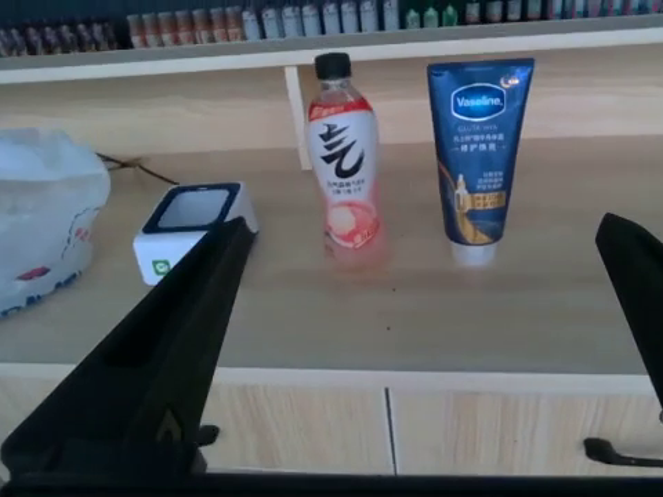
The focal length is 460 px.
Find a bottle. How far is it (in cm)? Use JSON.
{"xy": [344, 163], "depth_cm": 37.5}
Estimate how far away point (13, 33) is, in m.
1.958
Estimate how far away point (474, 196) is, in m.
0.404
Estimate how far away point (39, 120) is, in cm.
79.0
